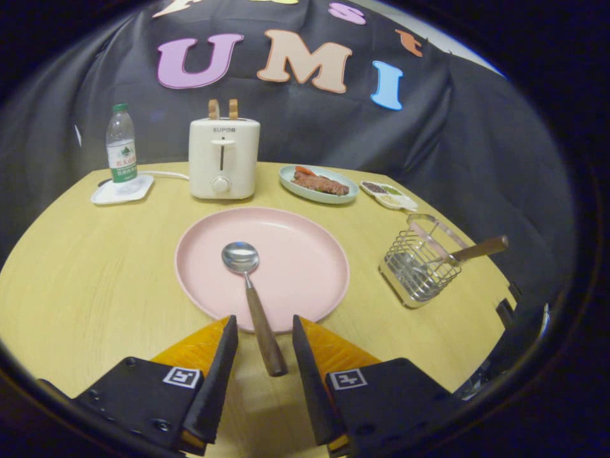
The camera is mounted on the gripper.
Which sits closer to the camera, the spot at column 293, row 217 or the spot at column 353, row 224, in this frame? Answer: spot at column 293, row 217
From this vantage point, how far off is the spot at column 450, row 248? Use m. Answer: 0.417
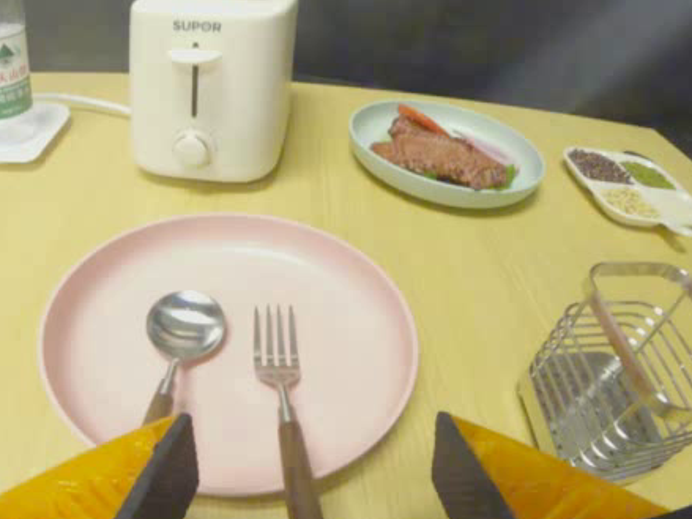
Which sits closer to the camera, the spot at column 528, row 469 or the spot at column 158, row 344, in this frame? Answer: spot at column 528, row 469
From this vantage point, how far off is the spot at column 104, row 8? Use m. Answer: 0.607
